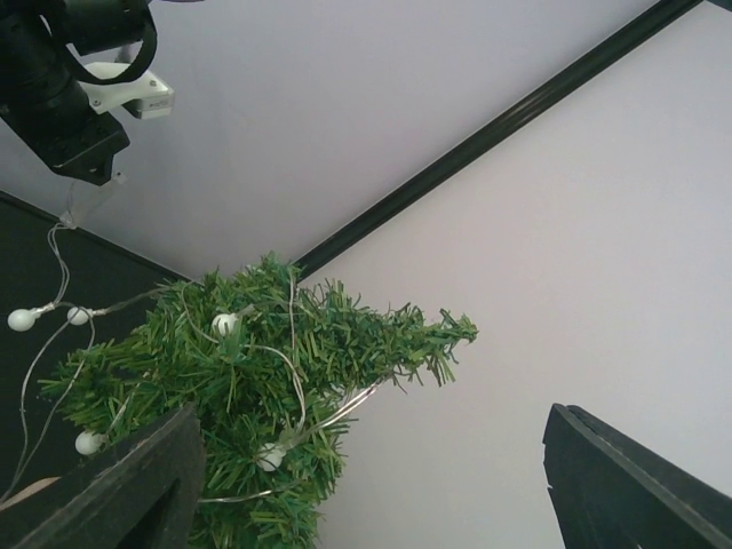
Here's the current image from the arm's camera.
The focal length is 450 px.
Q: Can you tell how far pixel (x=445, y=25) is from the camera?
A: 642 mm.
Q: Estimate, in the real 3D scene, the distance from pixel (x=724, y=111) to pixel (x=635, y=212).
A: 181 mm.
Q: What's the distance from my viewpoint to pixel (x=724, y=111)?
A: 610 mm.
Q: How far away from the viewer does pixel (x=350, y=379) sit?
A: 271 mm.
